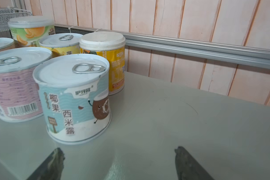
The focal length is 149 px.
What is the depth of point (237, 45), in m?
0.337
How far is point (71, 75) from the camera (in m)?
0.141
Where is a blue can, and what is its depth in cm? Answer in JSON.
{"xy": [74, 98], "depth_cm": 12.8}
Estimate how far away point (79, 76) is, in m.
0.140
